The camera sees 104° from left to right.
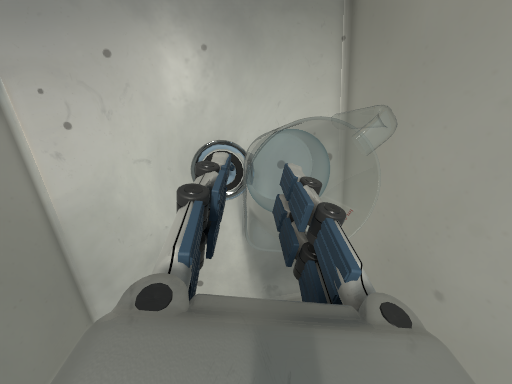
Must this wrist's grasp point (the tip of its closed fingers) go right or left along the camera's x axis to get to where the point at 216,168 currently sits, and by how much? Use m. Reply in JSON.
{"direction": "left", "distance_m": 0.022}

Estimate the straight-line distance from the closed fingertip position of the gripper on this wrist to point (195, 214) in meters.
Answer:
0.073

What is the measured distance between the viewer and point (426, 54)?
17.6 cm

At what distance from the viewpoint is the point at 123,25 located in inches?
9.31

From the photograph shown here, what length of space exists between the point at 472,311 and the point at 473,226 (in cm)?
7.3

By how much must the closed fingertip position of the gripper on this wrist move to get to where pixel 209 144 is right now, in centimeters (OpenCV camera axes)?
(-6.4, -7.1, 13.6)

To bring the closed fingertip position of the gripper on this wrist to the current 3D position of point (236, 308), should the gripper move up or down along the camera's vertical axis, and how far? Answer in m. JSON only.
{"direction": "down", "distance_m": 0.025}

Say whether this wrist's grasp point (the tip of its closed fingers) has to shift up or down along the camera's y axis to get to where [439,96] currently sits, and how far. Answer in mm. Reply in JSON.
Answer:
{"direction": "up", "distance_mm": 85}

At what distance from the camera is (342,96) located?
0.289 meters

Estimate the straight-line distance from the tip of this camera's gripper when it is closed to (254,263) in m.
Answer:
0.236

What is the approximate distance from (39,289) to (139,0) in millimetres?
380

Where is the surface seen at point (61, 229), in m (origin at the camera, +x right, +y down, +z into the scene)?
(-0.284, 0.055, 0.294)

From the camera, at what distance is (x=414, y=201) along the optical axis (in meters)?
0.206

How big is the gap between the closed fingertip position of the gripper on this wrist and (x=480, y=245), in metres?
0.179

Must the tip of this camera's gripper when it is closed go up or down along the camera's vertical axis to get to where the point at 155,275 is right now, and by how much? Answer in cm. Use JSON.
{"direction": "down", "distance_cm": 1.7}

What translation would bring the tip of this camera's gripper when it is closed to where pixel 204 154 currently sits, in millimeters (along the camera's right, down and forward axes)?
(-72, -58, 139)

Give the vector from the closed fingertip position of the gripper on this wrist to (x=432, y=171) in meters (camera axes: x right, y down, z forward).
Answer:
(0.163, -0.023, 0.035)

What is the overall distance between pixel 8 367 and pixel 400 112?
50.6cm

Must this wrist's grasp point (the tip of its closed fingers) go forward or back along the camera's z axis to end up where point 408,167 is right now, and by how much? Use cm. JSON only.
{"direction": "forward", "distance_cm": 5.8}

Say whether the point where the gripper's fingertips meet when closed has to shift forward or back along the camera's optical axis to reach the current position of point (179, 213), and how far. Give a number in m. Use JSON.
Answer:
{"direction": "back", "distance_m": 0.064}
